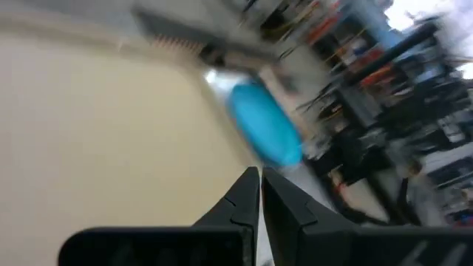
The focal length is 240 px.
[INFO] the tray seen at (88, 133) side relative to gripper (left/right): Left.
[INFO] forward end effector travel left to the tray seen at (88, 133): 18.6 cm.
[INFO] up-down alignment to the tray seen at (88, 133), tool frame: Down by 4.5 cm.
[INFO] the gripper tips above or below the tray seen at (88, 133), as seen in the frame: Below.
